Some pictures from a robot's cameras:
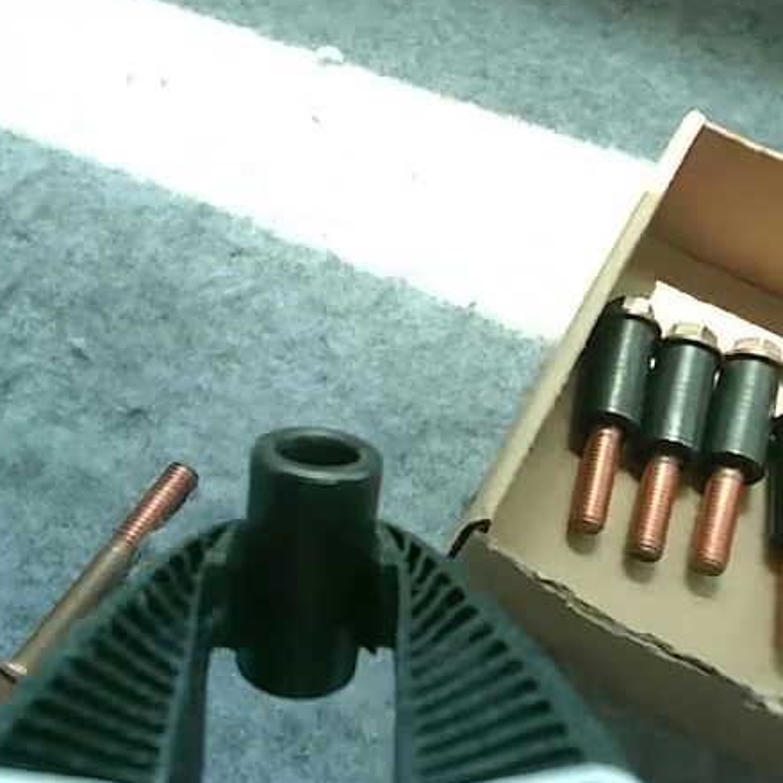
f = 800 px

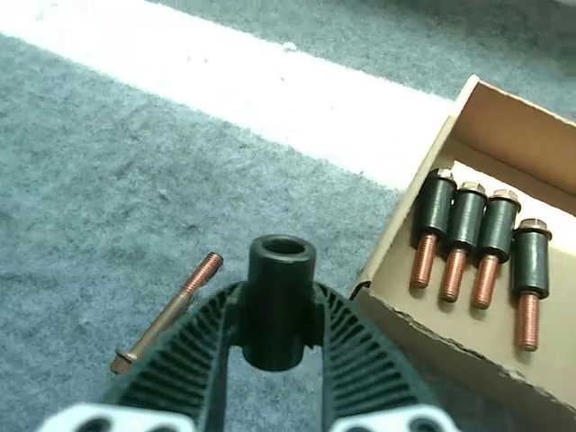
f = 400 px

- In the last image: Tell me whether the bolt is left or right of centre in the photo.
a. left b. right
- a. left
